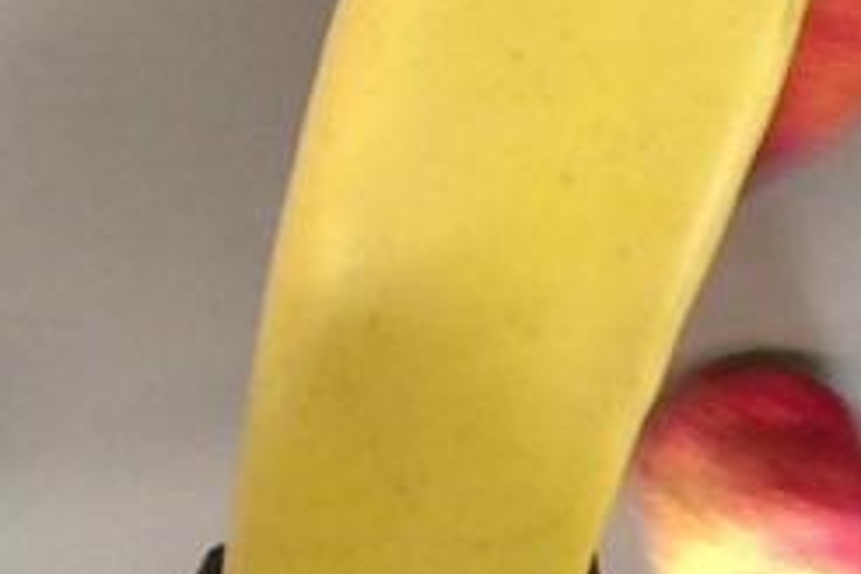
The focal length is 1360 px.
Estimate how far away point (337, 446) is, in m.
0.110
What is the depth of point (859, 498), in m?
0.325
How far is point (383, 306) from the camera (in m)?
0.106
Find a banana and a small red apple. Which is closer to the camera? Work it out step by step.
Banana: pixel (558, 50), depth ≈ 10.1 cm
Small red apple: pixel (775, 547), depth ≈ 32.2 cm
Depths: 10.1 < 32.2
Answer: banana
